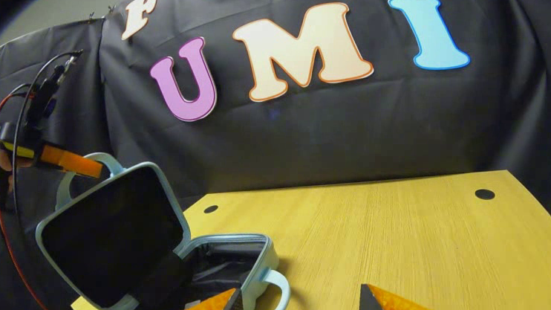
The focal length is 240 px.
> Is the wooden table seen at (416, 246) less than 20 centimeters away from where the picture was taken? Reply YES or NO.
NO.
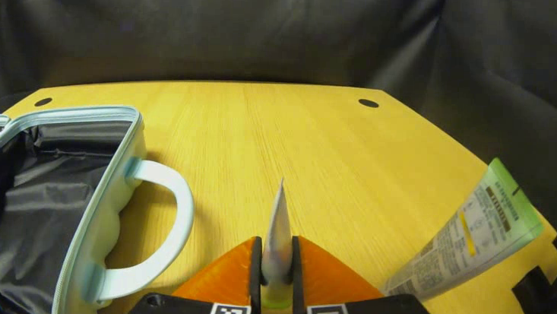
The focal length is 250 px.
> Is the open pale-blue suitcase seen at (102, 220) less than 8.1 centimeters away from where the picture was taken? Reply YES or NO.
NO.
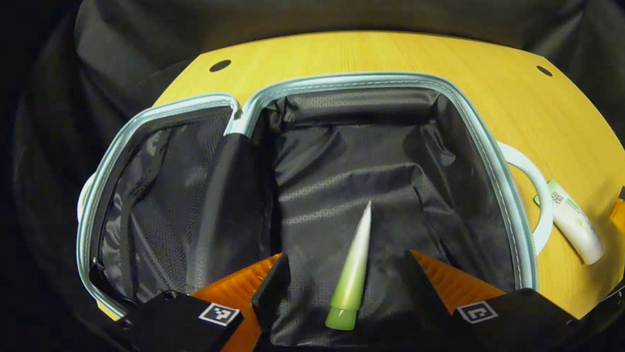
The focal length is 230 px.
> Is the green-and-white tube seen at (350, 271) less than 8.6 centimeters away from where the picture was taken? Reply YES or NO.
NO.
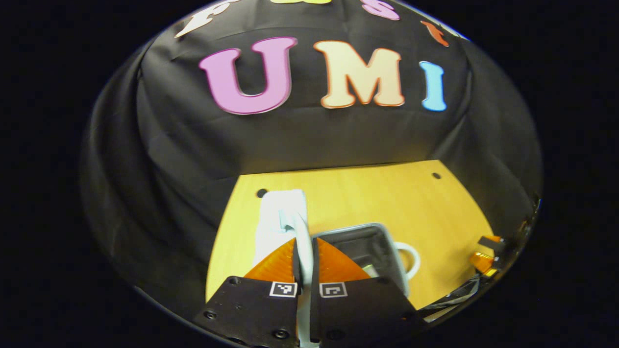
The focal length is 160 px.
> Is the pale tube seen at (368, 268) less than 60 centimeters away from where the picture was taken? Reply YES or NO.
YES.
